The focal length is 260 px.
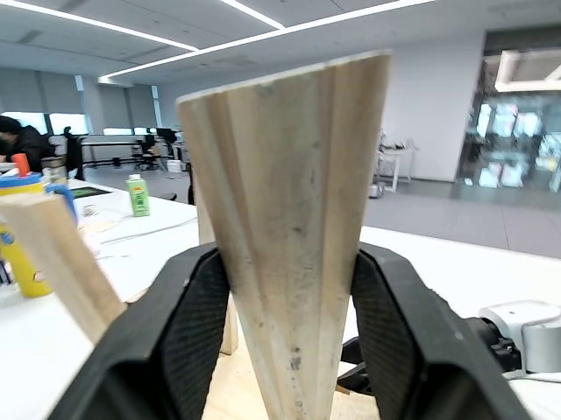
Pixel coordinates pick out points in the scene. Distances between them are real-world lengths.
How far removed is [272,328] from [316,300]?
0.063 ft

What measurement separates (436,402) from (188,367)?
53 millimetres

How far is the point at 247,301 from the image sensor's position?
0.290 ft

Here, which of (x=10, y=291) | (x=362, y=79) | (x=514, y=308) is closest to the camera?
(x=362, y=79)

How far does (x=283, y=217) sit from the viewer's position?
7.0 cm

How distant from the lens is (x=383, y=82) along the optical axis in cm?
6.0

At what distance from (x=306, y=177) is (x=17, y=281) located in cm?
62.7

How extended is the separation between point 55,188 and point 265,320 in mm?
608

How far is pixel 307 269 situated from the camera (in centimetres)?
7.7

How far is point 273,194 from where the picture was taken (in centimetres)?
6.7

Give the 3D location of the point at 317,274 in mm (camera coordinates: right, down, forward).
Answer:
(9, 14, 79)

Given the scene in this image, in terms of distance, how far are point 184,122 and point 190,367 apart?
0.059 m

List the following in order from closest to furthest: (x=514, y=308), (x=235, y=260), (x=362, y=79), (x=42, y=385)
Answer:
(x=362, y=79)
(x=235, y=260)
(x=514, y=308)
(x=42, y=385)

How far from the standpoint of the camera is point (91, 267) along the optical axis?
0.162 metres

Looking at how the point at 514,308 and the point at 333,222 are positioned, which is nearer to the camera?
the point at 333,222

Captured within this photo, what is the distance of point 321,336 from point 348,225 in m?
0.043

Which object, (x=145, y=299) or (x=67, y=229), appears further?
(x=67, y=229)

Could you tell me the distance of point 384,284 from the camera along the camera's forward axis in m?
0.066

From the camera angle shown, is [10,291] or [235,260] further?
[10,291]

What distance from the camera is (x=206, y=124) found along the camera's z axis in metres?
0.062

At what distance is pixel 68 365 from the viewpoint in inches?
12.92

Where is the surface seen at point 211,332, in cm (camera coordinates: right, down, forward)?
(-2.2, 3.0, 7.7)

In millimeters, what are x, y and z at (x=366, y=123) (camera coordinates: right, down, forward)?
(19, -25, 62)
